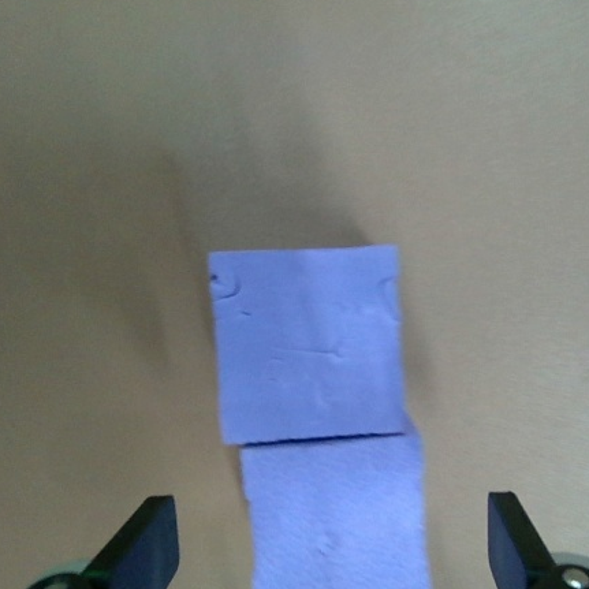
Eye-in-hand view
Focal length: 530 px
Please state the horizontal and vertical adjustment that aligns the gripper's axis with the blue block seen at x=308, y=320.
Left by 0.8 cm / up by 5.6 cm
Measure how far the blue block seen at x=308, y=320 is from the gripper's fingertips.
Approximately 5.7 cm
